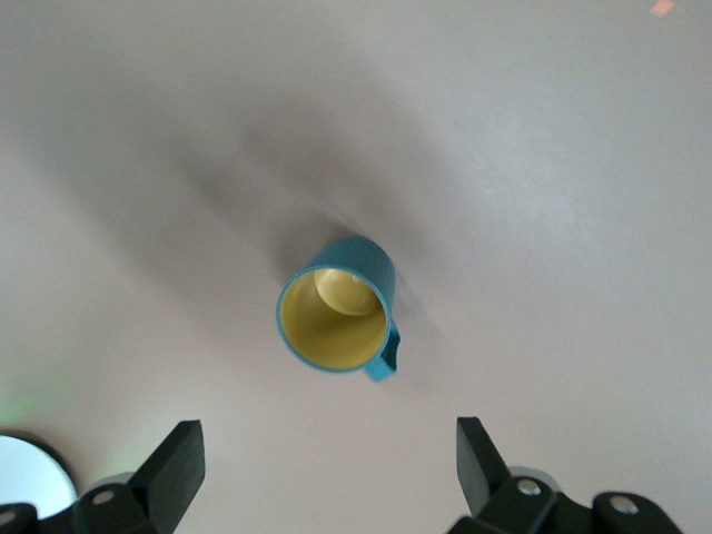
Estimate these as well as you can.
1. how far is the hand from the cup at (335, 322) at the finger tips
19.7 cm
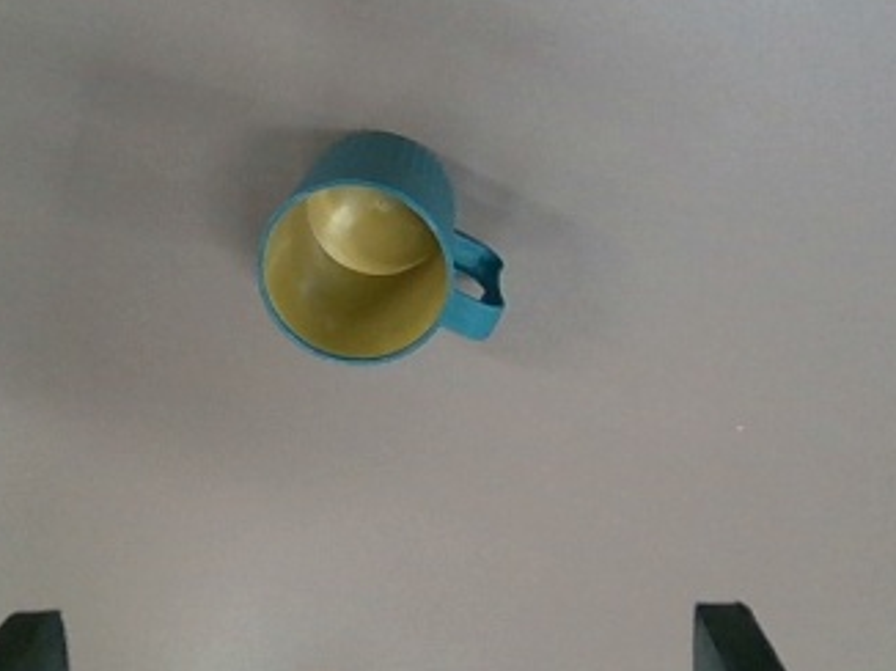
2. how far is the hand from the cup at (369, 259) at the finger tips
36.0 cm
